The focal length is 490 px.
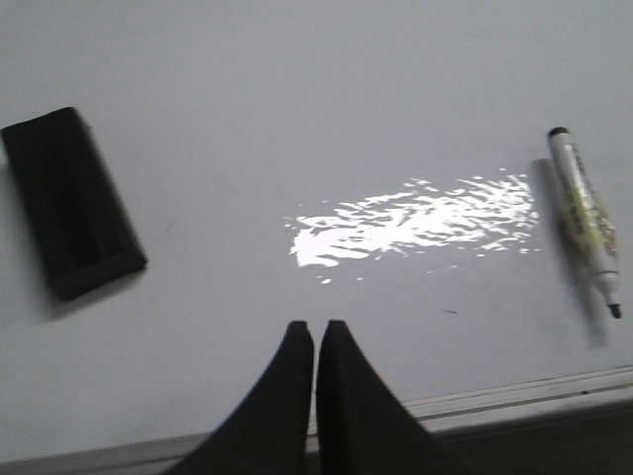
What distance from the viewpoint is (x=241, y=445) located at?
0.066 metres

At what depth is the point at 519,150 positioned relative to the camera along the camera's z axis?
0.351 m

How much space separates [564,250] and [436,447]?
285mm

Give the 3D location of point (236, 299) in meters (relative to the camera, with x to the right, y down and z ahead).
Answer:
(-0.049, 0.049, 0.296)

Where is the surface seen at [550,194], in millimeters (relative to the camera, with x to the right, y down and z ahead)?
(159, -16, 335)

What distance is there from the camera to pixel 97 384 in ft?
0.892

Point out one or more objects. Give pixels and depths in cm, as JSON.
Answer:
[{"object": "black eraser", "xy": [72, 201], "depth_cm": 29.7}]

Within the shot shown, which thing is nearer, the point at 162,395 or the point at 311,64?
the point at 162,395

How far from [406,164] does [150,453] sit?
0.235 meters

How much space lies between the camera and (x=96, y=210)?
0.295 metres

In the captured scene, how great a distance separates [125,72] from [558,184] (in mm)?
328

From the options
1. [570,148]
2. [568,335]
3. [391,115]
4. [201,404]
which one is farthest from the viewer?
[391,115]

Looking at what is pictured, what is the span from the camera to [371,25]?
1.334 feet

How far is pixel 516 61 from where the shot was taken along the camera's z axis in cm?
39.0

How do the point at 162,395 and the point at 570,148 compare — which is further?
the point at 570,148

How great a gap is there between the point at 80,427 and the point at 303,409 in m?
0.236

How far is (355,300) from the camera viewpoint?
0.976 ft

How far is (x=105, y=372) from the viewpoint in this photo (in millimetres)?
275
